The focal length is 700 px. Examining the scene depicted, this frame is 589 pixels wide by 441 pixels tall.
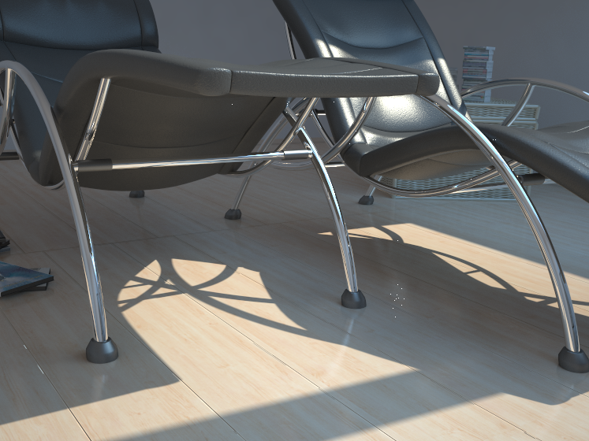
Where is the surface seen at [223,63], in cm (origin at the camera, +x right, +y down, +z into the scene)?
(-15, -33, 148)

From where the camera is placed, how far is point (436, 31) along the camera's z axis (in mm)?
4950

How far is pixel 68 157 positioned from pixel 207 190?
1.91 meters

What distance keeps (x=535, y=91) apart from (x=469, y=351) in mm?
2964

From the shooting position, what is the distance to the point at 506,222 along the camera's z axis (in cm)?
323

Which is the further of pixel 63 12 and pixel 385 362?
pixel 63 12

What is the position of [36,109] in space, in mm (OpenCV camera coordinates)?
(-885, -383, 2393)

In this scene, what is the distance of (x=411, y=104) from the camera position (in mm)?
2746

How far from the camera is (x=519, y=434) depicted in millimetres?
1397

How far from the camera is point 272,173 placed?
428 cm

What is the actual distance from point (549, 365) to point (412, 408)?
445 millimetres

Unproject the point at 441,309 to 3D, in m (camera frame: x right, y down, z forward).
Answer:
(0.43, 0.26, 2.07)

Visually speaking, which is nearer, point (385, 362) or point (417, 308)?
point (385, 362)

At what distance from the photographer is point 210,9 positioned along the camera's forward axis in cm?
511

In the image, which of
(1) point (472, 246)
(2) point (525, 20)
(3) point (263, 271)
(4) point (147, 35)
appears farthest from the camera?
(2) point (525, 20)

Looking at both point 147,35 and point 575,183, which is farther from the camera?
point 147,35

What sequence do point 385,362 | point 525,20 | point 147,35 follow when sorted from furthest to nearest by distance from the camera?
point 525,20, point 147,35, point 385,362

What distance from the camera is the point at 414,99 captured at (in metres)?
2.76

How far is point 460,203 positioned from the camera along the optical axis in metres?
3.62

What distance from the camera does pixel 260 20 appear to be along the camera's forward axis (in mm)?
5361

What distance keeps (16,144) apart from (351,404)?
160 centimetres

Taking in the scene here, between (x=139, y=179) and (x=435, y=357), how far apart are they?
43.7 inches

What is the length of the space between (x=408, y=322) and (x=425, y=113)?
42.5 inches
